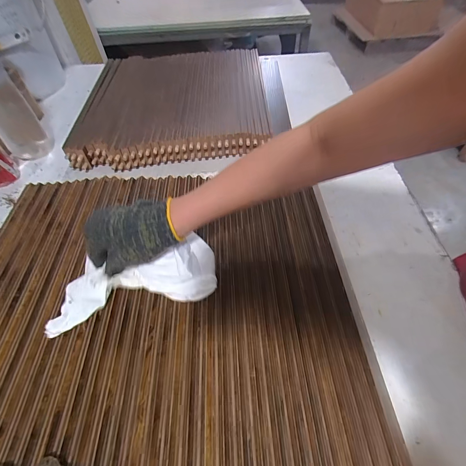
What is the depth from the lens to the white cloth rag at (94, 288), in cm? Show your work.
Edge pixels: (45, 325), (217, 281)
True span across the view: about 23.4 cm
Span in the image = sqrt((217 - 45)^2 + (325 - 281)^2) = 178 px
Focal length: about 290 px
Depth = focal length * true span / span in the image = 290 * 23.4 / 178 = 38.1 cm
